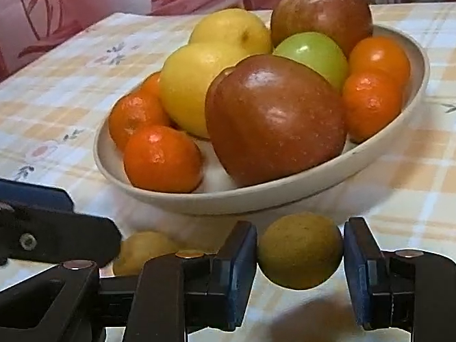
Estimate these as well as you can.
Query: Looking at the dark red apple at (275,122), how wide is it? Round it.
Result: 6 cm
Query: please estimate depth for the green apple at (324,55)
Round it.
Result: 27 cm
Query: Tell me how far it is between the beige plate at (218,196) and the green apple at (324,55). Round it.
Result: 10 cm
